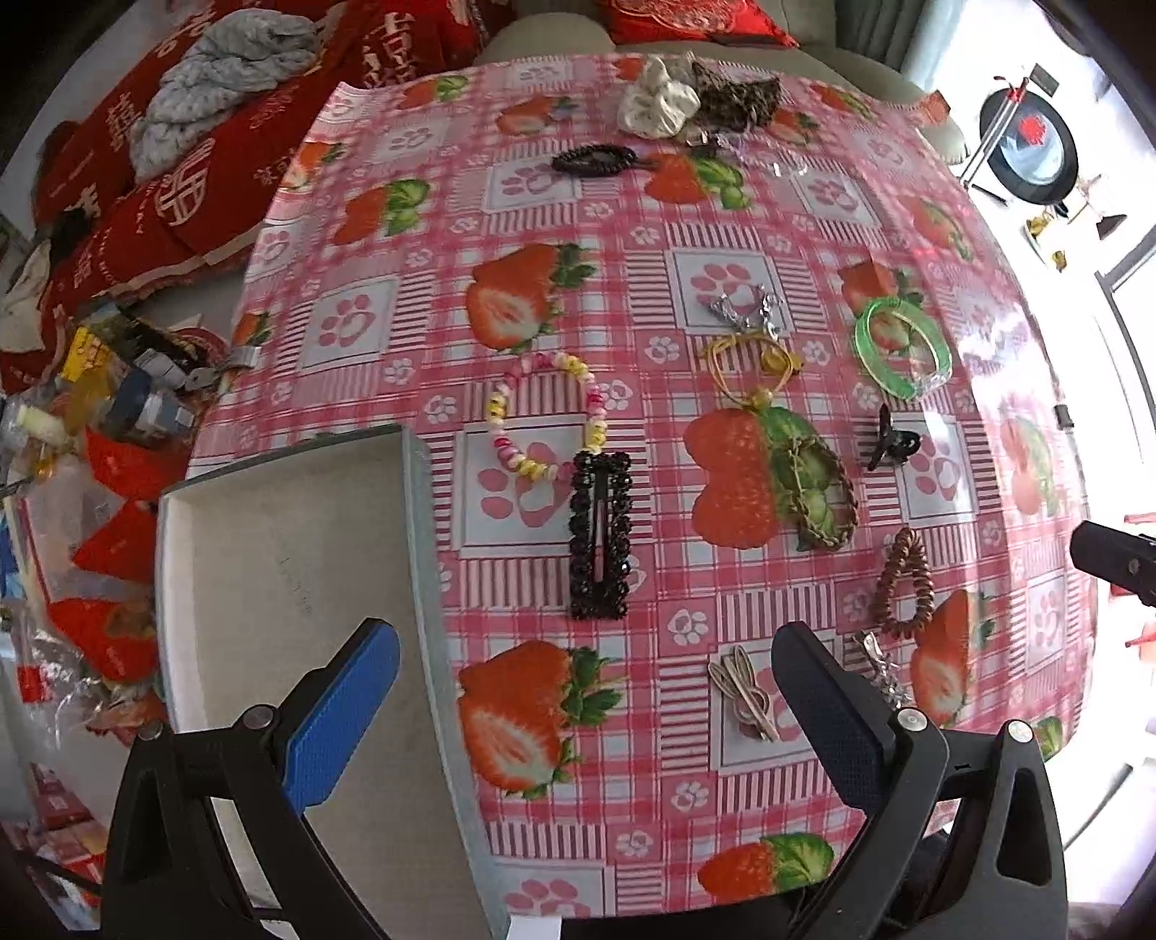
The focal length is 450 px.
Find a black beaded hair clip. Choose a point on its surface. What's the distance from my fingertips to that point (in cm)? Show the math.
Where the fingertips would meet: at (582, 610), depth ≈ 13.1 cm
Black beaded hair clip: at (600, 504), depth ≈ 20.8 cm
Forward = object depth − fingertip depth = 20.8 − 13.1 = 7.7 cm
Right of the fingertips ≈ 0.8 cm
Down from the fingertips ≈ -3.0 cm
Straight-line distance = √(forward² + right² + down²) = √(7.7² + 0.8² + (-3.0)²) = 8.3 cm
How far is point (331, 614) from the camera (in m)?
0.21
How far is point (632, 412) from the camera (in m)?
0.23
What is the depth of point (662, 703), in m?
0.20
